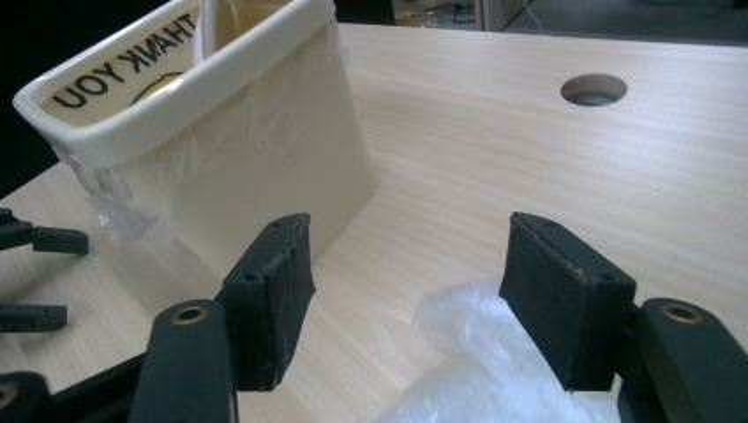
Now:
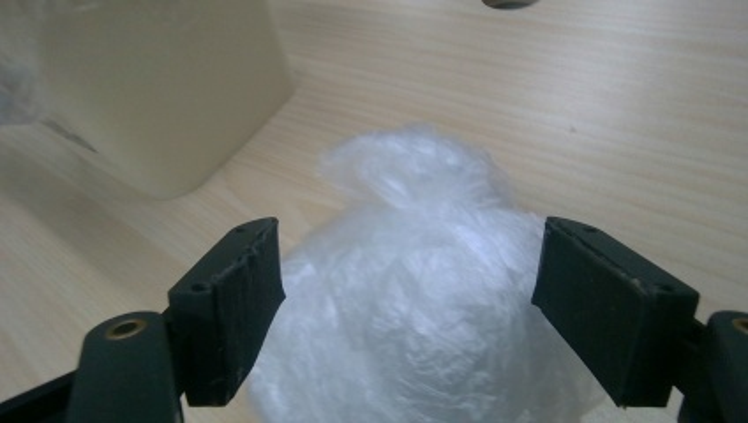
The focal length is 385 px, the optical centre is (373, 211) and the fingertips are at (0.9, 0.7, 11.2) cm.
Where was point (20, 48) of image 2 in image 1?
[160, 201]
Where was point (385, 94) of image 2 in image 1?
[467, 199]
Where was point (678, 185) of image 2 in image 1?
out of view
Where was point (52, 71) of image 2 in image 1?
[178, 211]
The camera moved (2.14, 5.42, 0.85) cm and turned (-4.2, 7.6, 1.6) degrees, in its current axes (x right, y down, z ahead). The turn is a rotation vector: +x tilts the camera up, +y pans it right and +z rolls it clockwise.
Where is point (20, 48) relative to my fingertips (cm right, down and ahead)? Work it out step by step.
Same point in image 1: (160, 201)
Lens distortion: small
Corrected for the turn = (160, 201) rotated by (4.2, -7.6, -1.6) degrees = (86, 178)
Shift in y = 178 - 48 = 130 px
Pixels from centre = 178 - 211 = -33 px
Depth = (focal length * move down - pixels from centre * move ahead) / shift = (385 * 5.42 - (-33) * 0.85) / 130 = (2086.7 - (-28.05)) / 130 = 2114.75 / 130 = 16.3 cm
Right of the camera: about -15.1 cm
Down from the camera: about -7.0 cm
Offset = (right, down, depth) - fingertips = (-15.1, -7.0, 16.3) - (0.9, 0.7, 11.2) = (-16.0, -7.7, 5.1) cm
If I closed now, would that point be between the fingertips? no
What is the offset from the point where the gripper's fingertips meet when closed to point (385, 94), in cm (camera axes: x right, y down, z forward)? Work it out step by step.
Same point in image 1: (467, 199)
Lens distortion: small
Corrected for the turn = (467, 199) rotated by (4.2, -7.6, -1.6) degrees = (414, 169)
Shift in y = 169 - 94 = 75 px
Pixels from centre = 169 - 211 = -42 px
Depth = (focal length * move down - pixels from centre * move ahead) / shift = (385 * 5.42 - (-42) * 0.85) / 75 = (2086.7 - (-35.7)) / 75 = 2122.4 / 75 = 28.3 cm
Right of the camera = (x - centre x) * depth / focal length = (385 - 373) * 28.3 / 385 = 0.9 cm
Down from the camera = (y - centre y) * depth / focal length = (94 - 211) * 28.3 / 385 = -8.6 cm
Offset = (right, down, depth) - fingertips = (0.9, -8.6, 28.3) - (0.9, 0.7, 11.2) = (0.0, -9.3, 17.1) cm
If I closed now, would that point be between the fingertips? no
